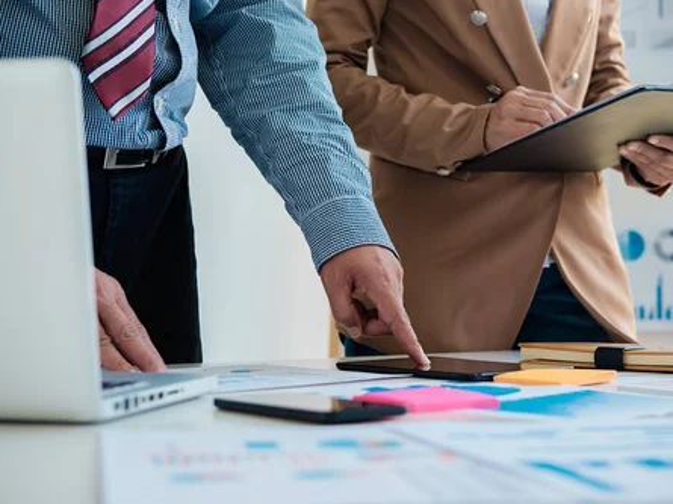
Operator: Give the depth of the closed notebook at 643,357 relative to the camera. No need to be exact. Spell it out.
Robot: One hundred forty-two centimetres
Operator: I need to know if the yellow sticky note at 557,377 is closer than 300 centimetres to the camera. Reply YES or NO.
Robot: YES
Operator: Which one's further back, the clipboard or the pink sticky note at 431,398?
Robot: The clipboard
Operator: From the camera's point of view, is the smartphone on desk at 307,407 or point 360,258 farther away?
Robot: Point 360,258
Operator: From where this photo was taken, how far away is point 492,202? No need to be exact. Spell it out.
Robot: One hundred eighty-two centimetres
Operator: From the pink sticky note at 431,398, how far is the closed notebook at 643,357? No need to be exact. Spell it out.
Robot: Thirty-nine centimetres
